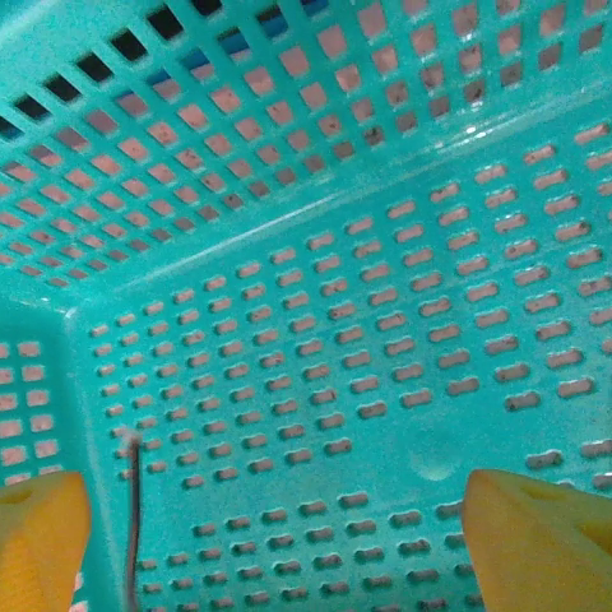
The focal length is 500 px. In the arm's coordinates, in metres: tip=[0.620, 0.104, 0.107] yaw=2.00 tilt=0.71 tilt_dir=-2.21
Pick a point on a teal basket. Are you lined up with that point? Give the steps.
Teal basket: pixel (278, 255)
Going straight down, the gripper lands at: (366, 445)
Gap right in the image ≈ -0.029 m
Gap up in the image ≈ 0.068 m
Image right, in the arm's axes = (cos(yaw), sin(yaw)) = (cos(2.00), sin(2.00)) = (-0.416, 0.909)
Image up, in the arm's axes = (-sin(yaw), cos(yaw)) = (-0.909, -0.416)
Move = gap right × image right + gap up × image up = -0.029 × (-0.416, 0.909) + 0.068 × (-0.909, -0.416) = (-0.050, -0.055) m
New position = tip + move = (0.620, 0.104) + (-0.050, -0.055) = (0.570, 0.049) m
Distance to move = √((-0.050)² + (-0.055)²) = 0.074 m
Lined up (within 0.02 m)? 0.074 ≥ 0.02, so no
